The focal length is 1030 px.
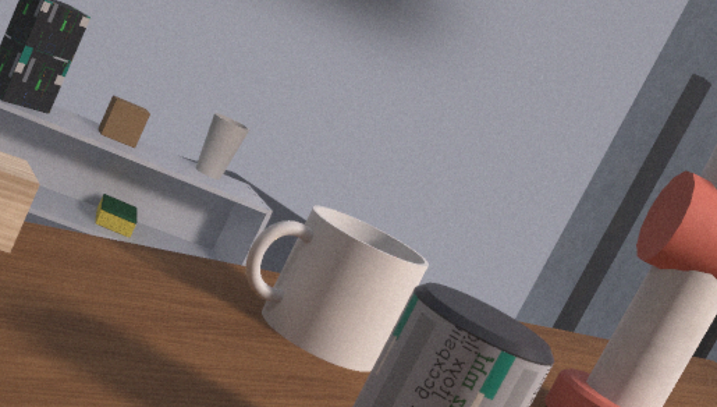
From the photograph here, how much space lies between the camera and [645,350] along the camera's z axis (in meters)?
0.84

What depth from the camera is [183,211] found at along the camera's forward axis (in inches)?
77.22

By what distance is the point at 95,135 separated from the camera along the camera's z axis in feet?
5.67

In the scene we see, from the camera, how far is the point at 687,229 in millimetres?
814

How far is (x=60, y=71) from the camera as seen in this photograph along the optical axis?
1.69 meters

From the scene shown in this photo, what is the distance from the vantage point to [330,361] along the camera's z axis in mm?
704

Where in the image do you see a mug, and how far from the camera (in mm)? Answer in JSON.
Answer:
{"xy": [337, 286], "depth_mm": 696}
